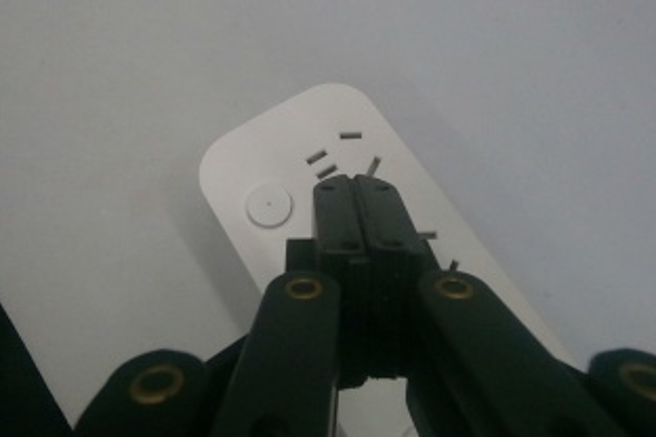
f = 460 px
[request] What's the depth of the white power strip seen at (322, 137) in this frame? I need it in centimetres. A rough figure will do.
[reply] 16 centimetres
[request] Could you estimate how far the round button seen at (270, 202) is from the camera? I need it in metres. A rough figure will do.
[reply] 0.15 metres
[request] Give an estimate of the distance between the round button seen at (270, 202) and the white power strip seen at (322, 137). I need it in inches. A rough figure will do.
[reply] 1 inch
